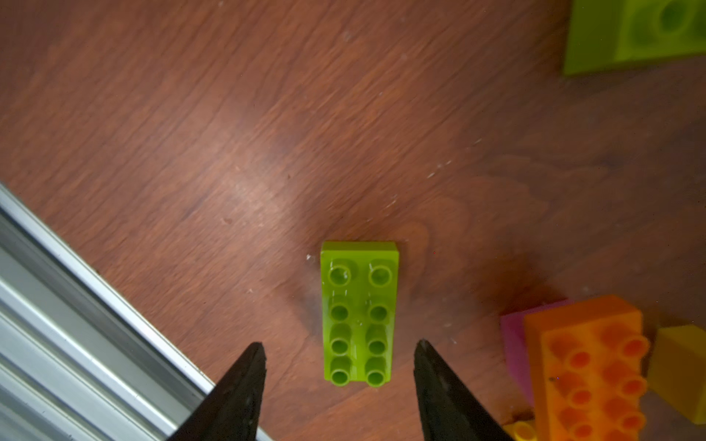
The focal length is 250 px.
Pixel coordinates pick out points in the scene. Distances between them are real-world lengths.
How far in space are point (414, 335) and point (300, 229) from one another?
7.4 cm

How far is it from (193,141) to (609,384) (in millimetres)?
175

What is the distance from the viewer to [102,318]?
135 mm

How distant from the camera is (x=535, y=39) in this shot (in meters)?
0.087

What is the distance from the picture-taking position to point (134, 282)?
11.8cm

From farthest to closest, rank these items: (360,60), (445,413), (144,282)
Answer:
1. (144,282)
2. (360,60)
3. (445,413)

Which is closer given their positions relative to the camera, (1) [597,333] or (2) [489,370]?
(1) [597,333]

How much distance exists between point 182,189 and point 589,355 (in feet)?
0.536

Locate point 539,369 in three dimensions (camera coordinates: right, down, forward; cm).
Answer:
(7.3, 5.3, 9.1)

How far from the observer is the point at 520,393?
12.9cm

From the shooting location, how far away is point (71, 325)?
0.129 meters

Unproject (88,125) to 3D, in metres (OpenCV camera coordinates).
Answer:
(-0.101, -0.034, 0.099)

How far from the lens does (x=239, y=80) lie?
0.306ft

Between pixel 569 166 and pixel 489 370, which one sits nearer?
pixel 569 166

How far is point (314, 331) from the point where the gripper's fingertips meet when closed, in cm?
3.0

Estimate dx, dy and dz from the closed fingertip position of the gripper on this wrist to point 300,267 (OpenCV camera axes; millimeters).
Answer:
(-19, -29, 18)

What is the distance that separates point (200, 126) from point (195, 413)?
90 millimetres

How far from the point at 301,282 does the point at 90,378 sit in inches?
5.13

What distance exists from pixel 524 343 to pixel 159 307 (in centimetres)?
16.4

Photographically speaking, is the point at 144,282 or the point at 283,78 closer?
the point at 283,78

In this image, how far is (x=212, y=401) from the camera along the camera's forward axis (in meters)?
0.068

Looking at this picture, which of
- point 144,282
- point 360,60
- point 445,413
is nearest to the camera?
point 445,413

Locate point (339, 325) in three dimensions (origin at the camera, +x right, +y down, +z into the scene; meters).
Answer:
(-0.001, 0.045, 0.110)

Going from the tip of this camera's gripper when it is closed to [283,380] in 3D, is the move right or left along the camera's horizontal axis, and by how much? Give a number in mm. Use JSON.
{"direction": "left", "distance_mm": 31}

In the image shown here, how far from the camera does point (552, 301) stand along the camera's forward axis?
0.115 metres

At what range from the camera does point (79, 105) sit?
3.83 inches

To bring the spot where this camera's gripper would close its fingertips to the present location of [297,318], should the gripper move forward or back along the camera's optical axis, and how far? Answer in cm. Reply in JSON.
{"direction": "forward", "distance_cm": 2.5}
